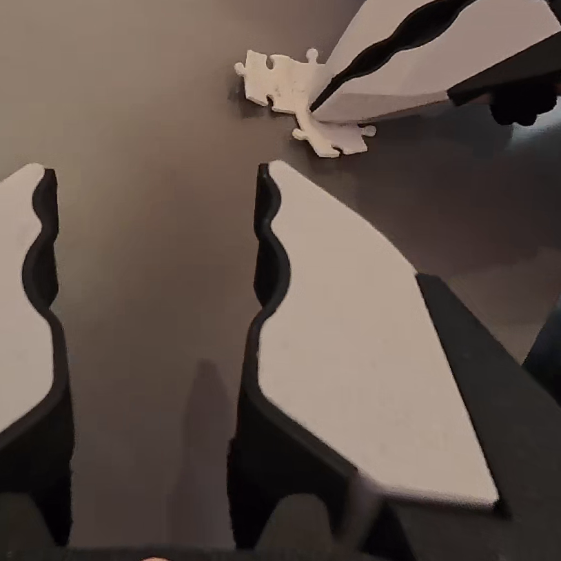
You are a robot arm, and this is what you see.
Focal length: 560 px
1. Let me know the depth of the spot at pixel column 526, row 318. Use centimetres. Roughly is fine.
Estimated at 27 centimetres.
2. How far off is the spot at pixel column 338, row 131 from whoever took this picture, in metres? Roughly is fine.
Approximately 0.25 metres.
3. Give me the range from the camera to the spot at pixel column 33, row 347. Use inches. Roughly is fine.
I'd say 3 inches.
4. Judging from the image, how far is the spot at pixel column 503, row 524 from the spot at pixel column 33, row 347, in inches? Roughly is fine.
That's roughly 2 inches.
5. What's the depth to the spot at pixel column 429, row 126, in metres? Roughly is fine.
The spot at pixel column 429, row 126 sits about 0.29 metres away.
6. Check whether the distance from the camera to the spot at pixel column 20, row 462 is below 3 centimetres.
No.
